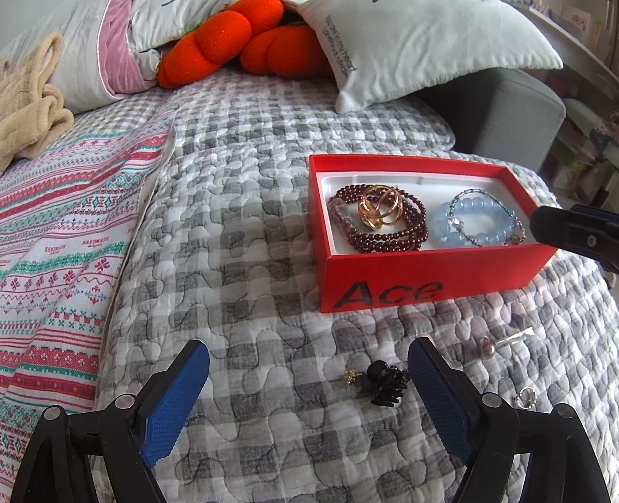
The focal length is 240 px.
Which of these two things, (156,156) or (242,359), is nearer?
(242,359)

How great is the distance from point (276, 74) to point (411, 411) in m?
0.64

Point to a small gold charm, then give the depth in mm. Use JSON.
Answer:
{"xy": [352, 377], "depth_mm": 153}

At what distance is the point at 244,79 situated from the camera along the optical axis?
52.8 cm

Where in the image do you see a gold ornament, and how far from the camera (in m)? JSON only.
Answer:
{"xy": [381, 209], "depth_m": 0.191}

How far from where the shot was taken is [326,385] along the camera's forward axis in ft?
0.49

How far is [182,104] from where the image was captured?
43.0 centimetres

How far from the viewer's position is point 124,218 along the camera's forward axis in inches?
10.73

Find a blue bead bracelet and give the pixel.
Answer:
(472,226)

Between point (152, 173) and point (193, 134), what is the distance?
0.316ft

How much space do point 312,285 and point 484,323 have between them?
12.8cm

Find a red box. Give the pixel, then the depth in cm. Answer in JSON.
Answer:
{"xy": [426, 279], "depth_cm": 16.0}

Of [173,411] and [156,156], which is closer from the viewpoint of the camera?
[173,411]

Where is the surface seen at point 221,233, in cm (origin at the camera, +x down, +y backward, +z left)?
(-2.1, -21.8, 7.1)

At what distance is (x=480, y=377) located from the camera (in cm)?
14.9

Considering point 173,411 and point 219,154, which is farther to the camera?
point 219,154

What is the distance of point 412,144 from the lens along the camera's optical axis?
1.212ft

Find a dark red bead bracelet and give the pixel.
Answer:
(387, 236)

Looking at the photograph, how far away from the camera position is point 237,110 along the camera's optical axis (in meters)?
0.40

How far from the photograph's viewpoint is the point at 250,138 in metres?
0.35

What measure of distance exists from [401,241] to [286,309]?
0.08 meters

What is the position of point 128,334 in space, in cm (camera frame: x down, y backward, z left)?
(5.2, -16.4, 12.6)
